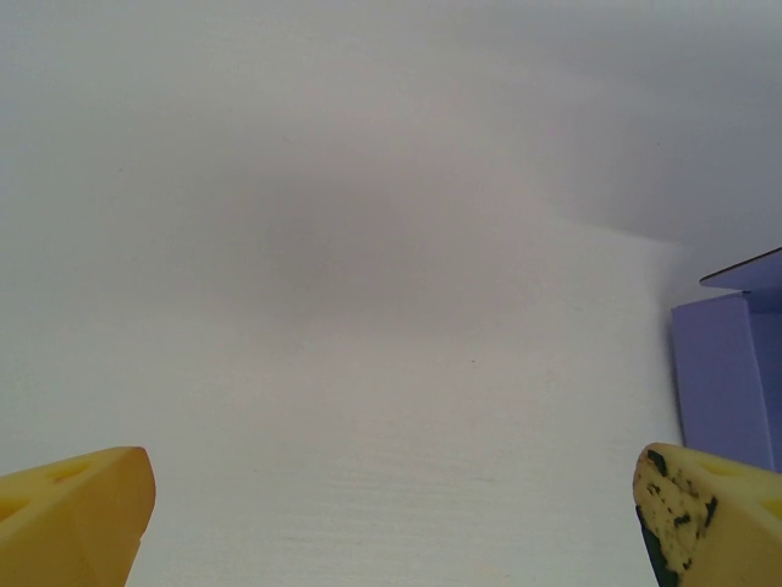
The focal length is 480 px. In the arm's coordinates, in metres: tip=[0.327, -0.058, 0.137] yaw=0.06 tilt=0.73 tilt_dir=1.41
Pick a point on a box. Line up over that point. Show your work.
Box: pixel (728, 335)
Where the gripper would land: (342, 439)
Gap right in the image ≈ 0.166 m
Gap up in the image ≈ 0.044 m
Image right, in the arm's axes = (cos(yaw), sin(yaw)) = (cos(0.06), sin(0.06)) = (0.998, 0.060)
Image up, in the arm's axes = (-sin(yaw), cos(yaw)) = (-0.060, 0.998)
Move = gap right × image right + gap up × image up = 0.166 × (0.998, 0.060) + 0.044 × (-0.060, 0.998) = (0.163, 0.054) m
Target = tip + move = (0.327, -0.058) + (0.163, 0.054) = (0.490, -0.004) m
Distance to move = √(0.163² + 0.054²) = 0.172 m
Lined up before moving (within 0.02 m)? 0.172 ≥ 0.02, so no
